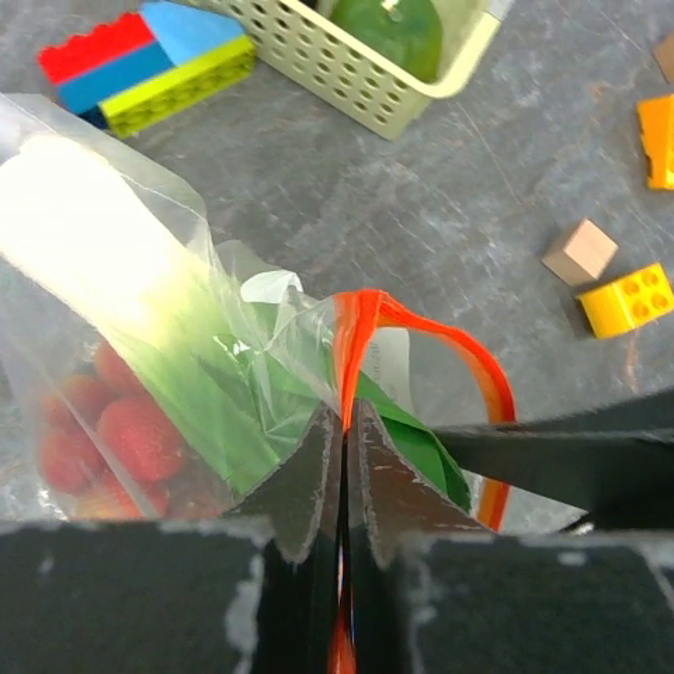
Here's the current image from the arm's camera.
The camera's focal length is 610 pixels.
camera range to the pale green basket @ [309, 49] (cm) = 35
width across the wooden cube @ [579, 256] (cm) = 4
